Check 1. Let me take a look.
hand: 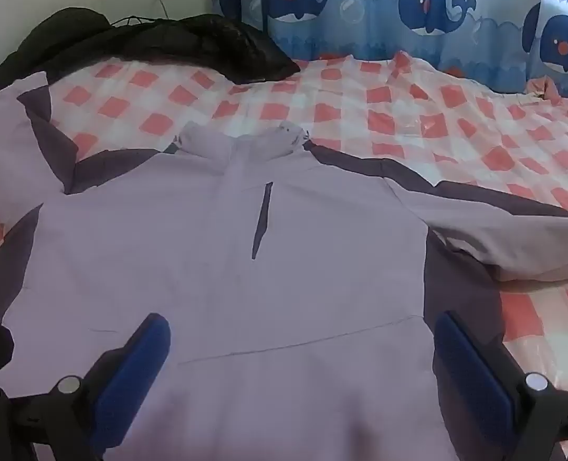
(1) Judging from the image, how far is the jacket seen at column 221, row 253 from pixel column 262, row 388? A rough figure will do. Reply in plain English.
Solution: In the real scene, the jacket seen at column 221, row 253 and pixel column 262, row 388 are separated by 154 millimeters, point to point.
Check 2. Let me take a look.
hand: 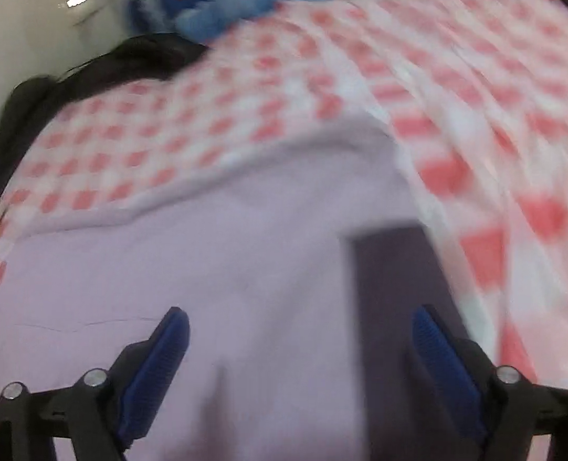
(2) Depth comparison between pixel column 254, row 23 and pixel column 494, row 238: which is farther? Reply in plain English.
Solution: Comparing pixel column 494, row 238 and pixel column 254, row 23, the more distant object is pixel column 254, row 23.
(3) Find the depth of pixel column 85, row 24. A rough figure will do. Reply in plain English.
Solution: From where the picture was taken, pixel column 85, row 24 is about 921 millimeters away.
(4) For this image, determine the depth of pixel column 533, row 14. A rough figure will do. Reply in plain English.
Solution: The distance between the lens and pixel column 533, row 14 is 486 millimeters.
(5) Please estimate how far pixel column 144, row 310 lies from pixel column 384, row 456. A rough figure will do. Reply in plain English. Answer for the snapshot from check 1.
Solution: Pixel column 384, row 456 lies at a distance from pixel column 144, row 310 of about 216 millimeters.
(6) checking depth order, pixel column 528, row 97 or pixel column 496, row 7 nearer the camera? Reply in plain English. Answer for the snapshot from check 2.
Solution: Out of pixel column 528, row 97 and pixel column 496, row 7, closest to the camera is pixel column 528, row 97.
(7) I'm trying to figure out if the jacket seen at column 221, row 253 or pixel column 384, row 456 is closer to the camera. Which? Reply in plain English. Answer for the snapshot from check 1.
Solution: The jacket seen at column 221, row 253 and pixel column 384, row 456 differ in depth, and the closer of them is pixel column 384, row 456.
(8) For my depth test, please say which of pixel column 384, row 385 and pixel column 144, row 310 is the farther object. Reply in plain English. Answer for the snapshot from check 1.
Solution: Of the pair pixel column 384, row 385 and pixel column 144, row 310, the one farther out is pixel column 144, row 310.
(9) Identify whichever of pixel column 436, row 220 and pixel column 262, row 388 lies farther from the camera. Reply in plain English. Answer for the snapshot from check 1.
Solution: Comparing pixel column 262, row 388 and pixel column 436, row 220, the more distant object is pixel column 436, row 220.
